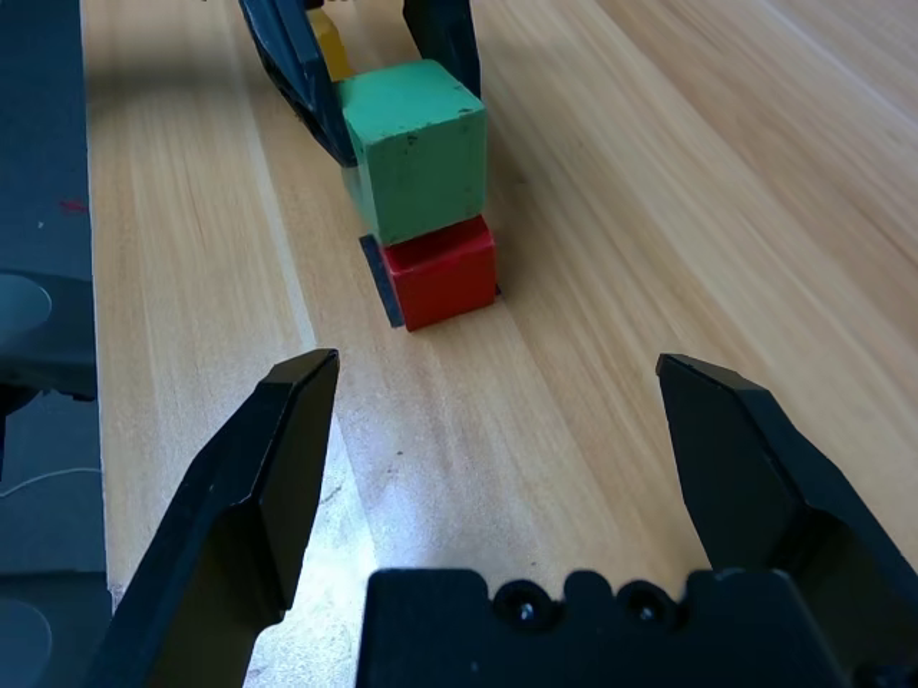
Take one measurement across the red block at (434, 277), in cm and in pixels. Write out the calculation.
True span ≈ 4.1 cm
Endpoints: (394, 291), (496, 257)
Span in the image = sqrt((496 - 394)^2 + (291 - 257)^2) = 108 px
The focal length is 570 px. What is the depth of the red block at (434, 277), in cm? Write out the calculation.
Distance = focal length * true span / span in the image = 570 * 4.1 / 108 = 21.6 cm
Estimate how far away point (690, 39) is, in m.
0.322
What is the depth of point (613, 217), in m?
0.259
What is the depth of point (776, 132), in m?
0.278
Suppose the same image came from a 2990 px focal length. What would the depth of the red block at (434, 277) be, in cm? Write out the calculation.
Distance = focal length * true span / span in the image = 2990 * 4.1 / 108 = 113.5 cm
